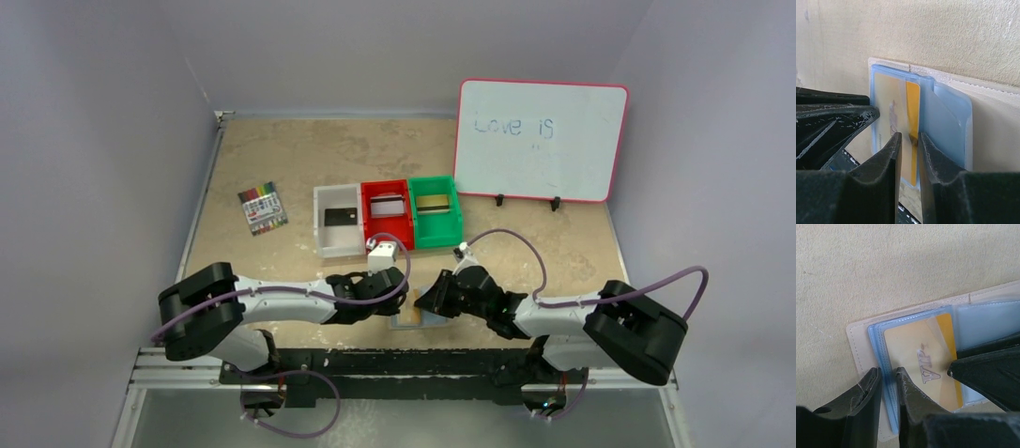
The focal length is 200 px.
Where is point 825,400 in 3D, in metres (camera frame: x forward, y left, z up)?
(0.149, 0.063, -0.050)

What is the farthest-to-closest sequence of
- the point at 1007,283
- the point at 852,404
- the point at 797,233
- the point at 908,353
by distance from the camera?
the point at 1007,283, the point at 908,353, the point at 797,233, the point at 852,404

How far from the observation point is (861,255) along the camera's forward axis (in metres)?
0.137

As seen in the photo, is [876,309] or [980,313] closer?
[876,309]

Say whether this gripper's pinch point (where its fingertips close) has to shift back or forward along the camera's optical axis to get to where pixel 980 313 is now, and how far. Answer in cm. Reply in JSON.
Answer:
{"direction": "forward", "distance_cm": 2.8}

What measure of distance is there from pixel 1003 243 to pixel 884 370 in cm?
14.6

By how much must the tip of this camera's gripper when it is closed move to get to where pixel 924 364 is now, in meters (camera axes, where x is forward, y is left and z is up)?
(0.018, -0.028, 0.003)

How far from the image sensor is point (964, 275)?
0.167 metres

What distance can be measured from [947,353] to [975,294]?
0.185 feet

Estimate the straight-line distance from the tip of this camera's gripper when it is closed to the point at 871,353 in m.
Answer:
0.020

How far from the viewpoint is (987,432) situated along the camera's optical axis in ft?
0.102

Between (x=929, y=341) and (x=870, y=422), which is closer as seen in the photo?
(x=870, y=422)

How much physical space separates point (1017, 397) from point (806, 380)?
0.481ft

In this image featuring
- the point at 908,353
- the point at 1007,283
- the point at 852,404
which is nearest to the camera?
the point at 852,404

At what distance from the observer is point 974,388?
0.149 meters

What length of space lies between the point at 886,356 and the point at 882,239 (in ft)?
0.279

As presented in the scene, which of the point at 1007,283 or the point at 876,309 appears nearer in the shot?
the point at 876,309

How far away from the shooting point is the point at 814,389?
5.69 inches

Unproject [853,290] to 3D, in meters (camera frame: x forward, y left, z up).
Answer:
(0.140, 0.039, 0.032)

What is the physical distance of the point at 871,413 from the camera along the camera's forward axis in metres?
0.087

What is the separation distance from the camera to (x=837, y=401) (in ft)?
0.264

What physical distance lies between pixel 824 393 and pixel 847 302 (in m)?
0.071

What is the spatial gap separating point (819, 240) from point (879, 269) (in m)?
0.043

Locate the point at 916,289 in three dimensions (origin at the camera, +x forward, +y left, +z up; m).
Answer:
(0.156, -0.006, 0.036)

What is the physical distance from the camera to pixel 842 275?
0.136 metres

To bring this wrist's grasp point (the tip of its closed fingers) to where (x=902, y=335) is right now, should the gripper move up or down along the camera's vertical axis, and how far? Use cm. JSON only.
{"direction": "up", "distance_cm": 2.7}

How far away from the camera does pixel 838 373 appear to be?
0.148 m
